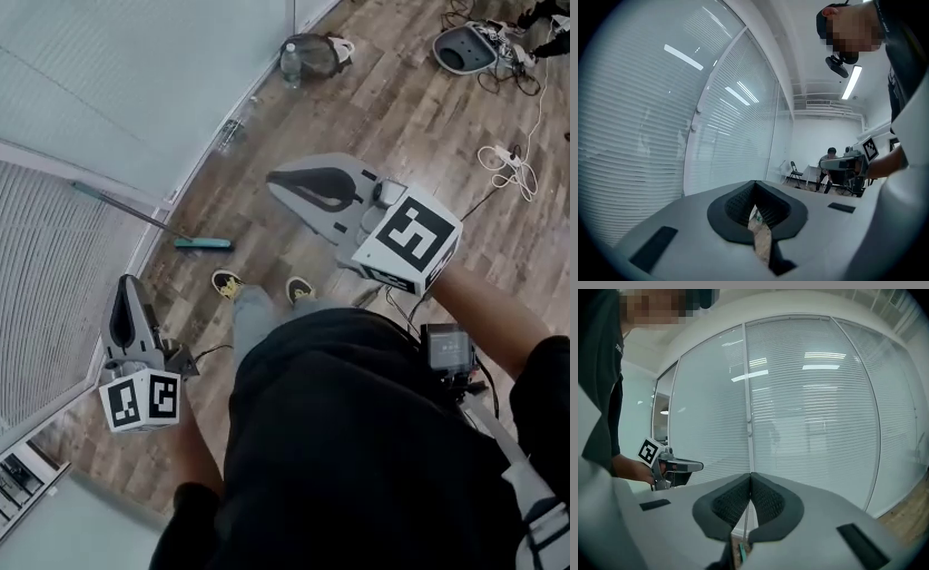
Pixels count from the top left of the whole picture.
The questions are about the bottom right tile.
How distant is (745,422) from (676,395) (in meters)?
1.03

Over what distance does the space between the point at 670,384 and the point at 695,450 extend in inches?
46.40

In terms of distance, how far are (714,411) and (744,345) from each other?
27.63 inches

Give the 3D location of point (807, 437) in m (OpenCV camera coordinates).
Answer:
(0.352, 0.054, 0.545)

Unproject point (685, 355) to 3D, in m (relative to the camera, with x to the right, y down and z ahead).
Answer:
(-1.066, -1.152, 0.968)

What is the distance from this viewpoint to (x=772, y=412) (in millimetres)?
612

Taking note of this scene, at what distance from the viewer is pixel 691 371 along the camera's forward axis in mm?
867

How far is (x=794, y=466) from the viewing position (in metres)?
0.56

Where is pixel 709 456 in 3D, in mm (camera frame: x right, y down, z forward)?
(-386, 239, 744)

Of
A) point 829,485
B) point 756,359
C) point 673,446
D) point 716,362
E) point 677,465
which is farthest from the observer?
point 673,446

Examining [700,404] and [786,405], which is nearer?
[786,405]

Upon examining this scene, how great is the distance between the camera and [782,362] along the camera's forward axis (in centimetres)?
60.0

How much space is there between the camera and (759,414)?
2.082ft

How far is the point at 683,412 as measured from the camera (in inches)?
33.60

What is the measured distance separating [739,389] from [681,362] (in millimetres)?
1246

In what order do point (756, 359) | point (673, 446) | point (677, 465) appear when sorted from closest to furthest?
point (677, 465) < point (756, 359) < point (673, 446)

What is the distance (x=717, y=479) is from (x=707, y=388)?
0.84 m

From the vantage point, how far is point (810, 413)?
54.4 cm

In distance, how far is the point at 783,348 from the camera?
59.8 cm

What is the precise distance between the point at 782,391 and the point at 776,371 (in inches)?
6.92

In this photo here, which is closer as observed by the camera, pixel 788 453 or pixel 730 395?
pixel 788 453

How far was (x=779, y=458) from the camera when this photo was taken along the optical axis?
23.16 inches

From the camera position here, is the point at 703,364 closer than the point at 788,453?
No
